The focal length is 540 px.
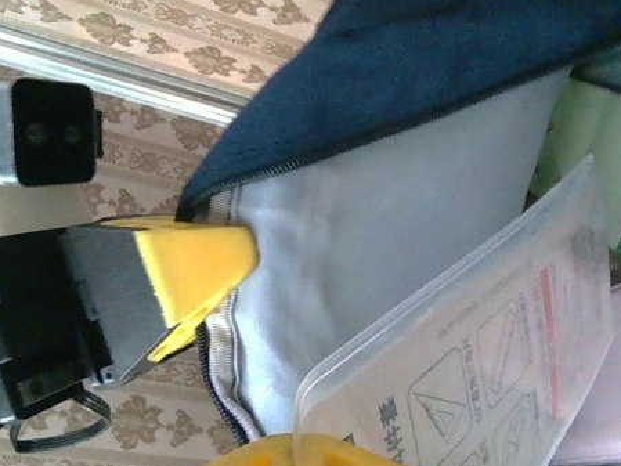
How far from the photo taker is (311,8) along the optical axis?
61.7cm

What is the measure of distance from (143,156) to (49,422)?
1.228 feet

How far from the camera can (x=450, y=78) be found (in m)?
0.212

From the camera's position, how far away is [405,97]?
200 millimetres

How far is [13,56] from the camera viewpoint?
27.99 inches

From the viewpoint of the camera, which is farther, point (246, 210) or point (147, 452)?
point (147, 452)

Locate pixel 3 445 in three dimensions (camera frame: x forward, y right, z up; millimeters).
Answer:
(621, -369, -256)

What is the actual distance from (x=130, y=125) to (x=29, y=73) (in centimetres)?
14.8

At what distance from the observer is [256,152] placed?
0.182 meters

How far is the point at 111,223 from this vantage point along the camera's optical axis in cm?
20.7

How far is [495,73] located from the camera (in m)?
0.223

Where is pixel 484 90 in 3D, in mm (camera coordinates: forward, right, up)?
(221, 70, 57)

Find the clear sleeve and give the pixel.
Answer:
(466, 353)

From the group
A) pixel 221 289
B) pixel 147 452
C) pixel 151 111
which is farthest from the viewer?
pixel 151 111

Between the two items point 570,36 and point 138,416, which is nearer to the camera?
point 570,36

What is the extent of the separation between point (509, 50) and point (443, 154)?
4.9cm

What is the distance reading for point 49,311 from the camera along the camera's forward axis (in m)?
0.198

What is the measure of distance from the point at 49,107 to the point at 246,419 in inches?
5.74
